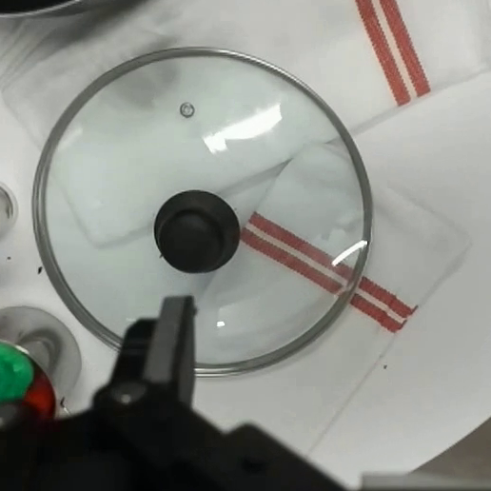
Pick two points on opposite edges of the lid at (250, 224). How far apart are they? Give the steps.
Real span ≈ 25.3 cm
Opposite edges: (42, 155), (365, 262)
Apparent span = √((365 - 42)² + (262 - 155)²) = 340 px
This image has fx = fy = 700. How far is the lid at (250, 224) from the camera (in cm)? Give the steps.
Depth = focal length × real span / apparent span = 700 × 25.3 / 340 = 52.1 cm
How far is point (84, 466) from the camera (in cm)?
11.0
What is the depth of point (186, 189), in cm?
51.5
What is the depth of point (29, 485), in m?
0.093
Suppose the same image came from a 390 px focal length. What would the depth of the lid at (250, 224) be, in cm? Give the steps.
Depth = focal length × real span / apparent span = 390 × 25.3 / 340 = 29.0 cm
